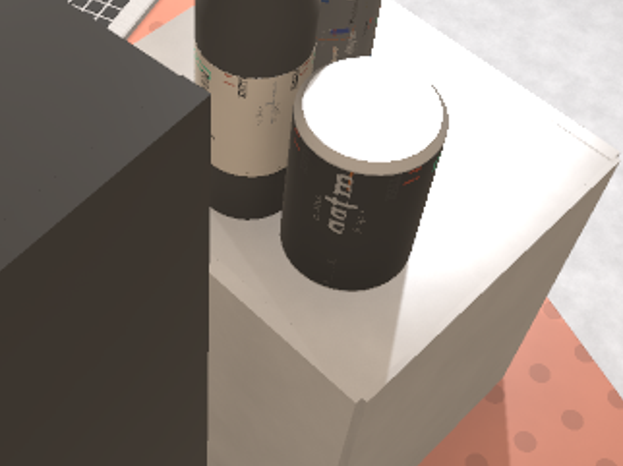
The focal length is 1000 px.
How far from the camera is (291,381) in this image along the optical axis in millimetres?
553

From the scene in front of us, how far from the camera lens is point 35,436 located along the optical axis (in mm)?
394

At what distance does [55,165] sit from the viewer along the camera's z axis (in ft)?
1.080

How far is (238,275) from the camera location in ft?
1.794

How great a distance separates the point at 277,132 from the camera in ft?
1.679

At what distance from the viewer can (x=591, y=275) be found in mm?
2080

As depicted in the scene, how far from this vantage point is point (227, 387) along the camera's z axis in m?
0.633
